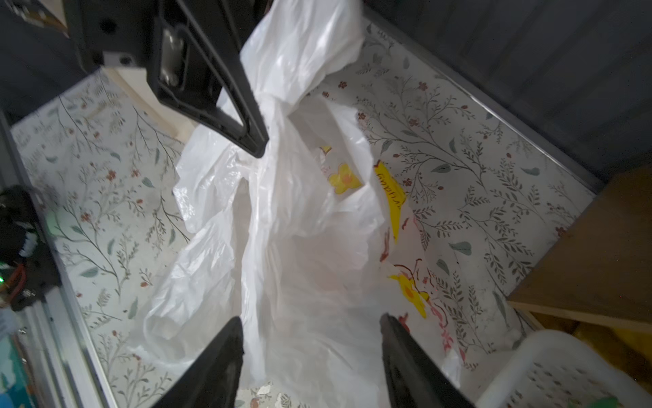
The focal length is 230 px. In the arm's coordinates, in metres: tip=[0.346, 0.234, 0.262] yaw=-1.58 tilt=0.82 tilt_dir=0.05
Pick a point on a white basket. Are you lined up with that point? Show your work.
White basket: pixel (553, 373)
Going straight down, the gripper lands at: (323, 299)
Offset right in the picture ≈ 0.236 m
Offset up in the picture ≈ -0.062 m
Picture right, in the arm's axes = (cos(yaw), sin(yaw)) = (cos(-1.58), sin(-1.58)) = (-0.009, -1.000)
Picture up, in the arm's axes = (-sin(yaw), cos(yaw)) = (1.000, -0.009)
Move = offset right · picture right + offset up · picture up = 0.236 · (-0.009, -1.000) + (-0.062) · (1.000, -0.009) = (-0.064, -0.235) m
Goal = tip + move = (0.346, 0.234) + (-0.064, -0.235) = (0.282, -0.001) m
Length of the move = √((-0.064)² + (-0.235)²) = 0.244 m
Lined up (within 0.02 m)? 0.244 ≥ 0.02, so no
